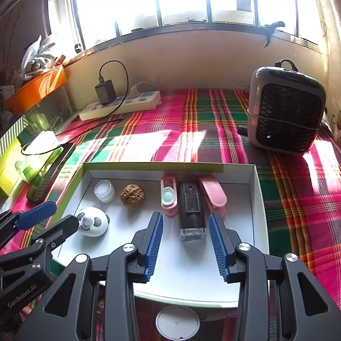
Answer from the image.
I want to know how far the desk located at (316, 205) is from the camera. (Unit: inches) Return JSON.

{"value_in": 5.8}

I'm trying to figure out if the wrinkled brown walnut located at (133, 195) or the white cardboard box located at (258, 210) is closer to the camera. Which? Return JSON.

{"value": "white cardboard box"}

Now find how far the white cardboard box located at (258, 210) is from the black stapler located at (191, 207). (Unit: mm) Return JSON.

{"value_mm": 70}

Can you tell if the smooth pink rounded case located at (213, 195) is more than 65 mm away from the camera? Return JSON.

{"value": true}

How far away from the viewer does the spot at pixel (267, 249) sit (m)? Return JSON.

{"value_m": 0.103}

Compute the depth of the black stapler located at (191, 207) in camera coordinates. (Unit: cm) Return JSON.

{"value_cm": 15.9}

